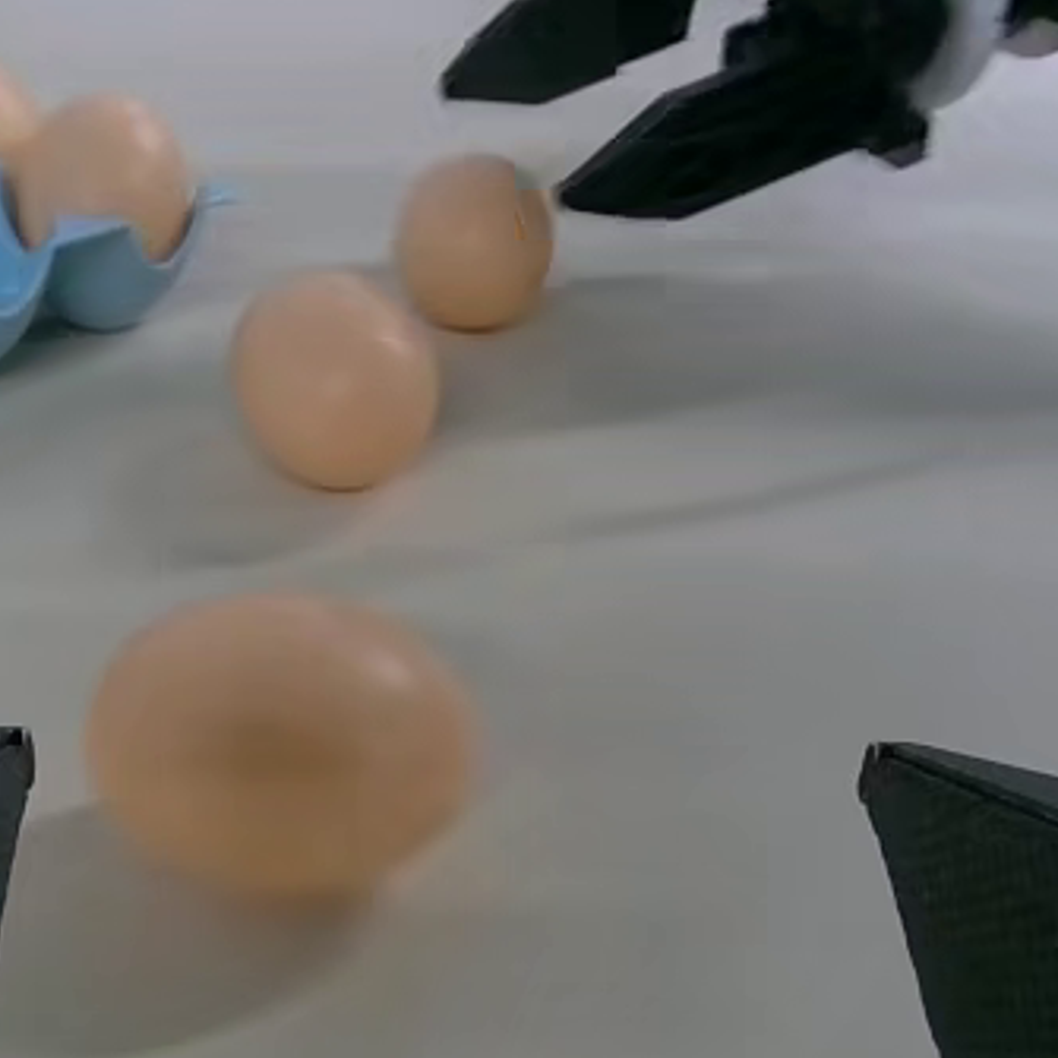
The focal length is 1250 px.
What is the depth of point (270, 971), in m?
0.168
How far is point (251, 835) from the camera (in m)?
0.158
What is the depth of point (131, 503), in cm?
26.6
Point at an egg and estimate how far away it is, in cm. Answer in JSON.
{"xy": [282, 740], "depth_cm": 15.5}
